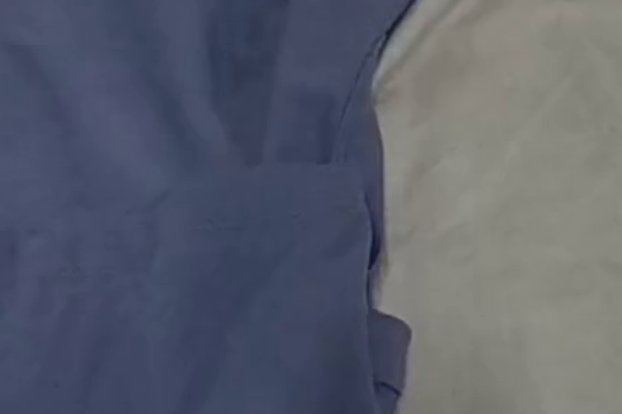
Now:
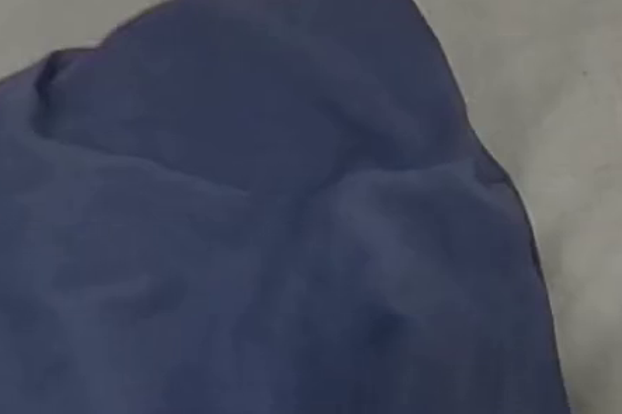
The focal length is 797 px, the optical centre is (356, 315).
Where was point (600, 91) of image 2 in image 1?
out of view
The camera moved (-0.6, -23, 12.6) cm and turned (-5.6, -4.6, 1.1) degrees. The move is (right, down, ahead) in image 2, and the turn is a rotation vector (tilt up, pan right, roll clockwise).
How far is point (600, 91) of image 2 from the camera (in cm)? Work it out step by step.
Same point in image 1: out of view, so can't triangulate
Estimated depth ≈ 28.1 cm
